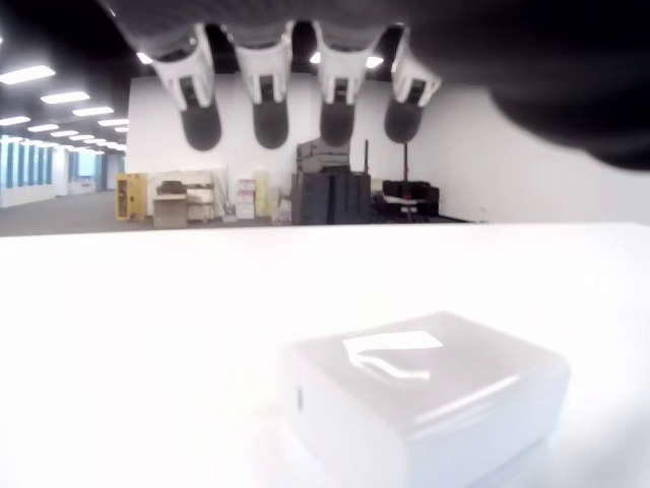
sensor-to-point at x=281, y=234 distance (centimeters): 52.4
